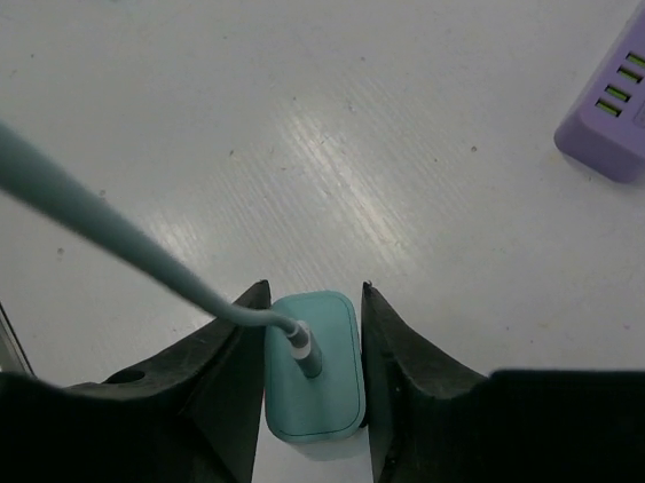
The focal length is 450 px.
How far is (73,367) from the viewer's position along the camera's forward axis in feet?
0.844

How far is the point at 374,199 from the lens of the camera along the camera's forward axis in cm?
25.7

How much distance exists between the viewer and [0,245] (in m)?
0.279

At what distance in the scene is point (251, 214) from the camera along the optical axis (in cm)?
26.4

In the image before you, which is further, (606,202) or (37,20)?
(37,20)

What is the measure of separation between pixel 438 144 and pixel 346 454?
177 millimetres

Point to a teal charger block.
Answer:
(314, 363)

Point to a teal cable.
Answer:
[94,226]

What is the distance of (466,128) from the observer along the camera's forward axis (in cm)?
25.9

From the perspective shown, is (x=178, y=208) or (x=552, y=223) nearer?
(x=552, y=223)

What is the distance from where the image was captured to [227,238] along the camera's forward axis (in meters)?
0.262

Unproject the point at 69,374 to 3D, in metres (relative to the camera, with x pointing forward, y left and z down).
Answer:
(0.257, 0.144, 0.076)

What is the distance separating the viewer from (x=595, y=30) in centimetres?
26.2

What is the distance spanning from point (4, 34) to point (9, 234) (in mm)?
144

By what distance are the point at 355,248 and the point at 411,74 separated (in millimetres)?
112

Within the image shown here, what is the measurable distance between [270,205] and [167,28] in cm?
14.5

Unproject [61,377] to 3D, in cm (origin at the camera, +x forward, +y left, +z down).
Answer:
(25.7, 14.9, 7.7)

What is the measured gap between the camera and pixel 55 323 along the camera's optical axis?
26.4 centimetres

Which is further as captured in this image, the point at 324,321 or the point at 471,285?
the point at 471,285
